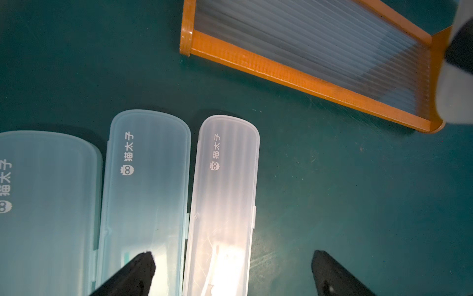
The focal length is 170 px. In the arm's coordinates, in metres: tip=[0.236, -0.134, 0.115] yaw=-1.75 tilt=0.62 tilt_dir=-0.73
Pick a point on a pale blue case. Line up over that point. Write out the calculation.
Pale blue case: at (143, 223)
Going straight down, the gripper lands at: (205, 210)
Offset right in the picture ≈ -0.058 m
Offset up in the picture ≈ -0.005 m
Picture right, in the arm's axes = (cos(yaw), sin(yaw)) = (cos(-1.75), sin(-1.75)) = (-0.178, -0.984)
Picture up, in the arm's axes = (-sin(yaw), cos(yaw)) = (0.984, -0.178)
Move = offset right × picture right + offset up × picture up = -0.058 × (-0.178, -0.984) + (-0.005) × (0.984, -0.178) = (0.005, 0.058) m
Goal = tip + move = (0.236, -0.134) + (0.005, 0.058) = (0.241, -0.076) m
Length of the move = √(0.005² + 0.058²) = 0.058 m
Lined up to begin with (within 0.02 m)? 0.058 ≥ 0.02, so no
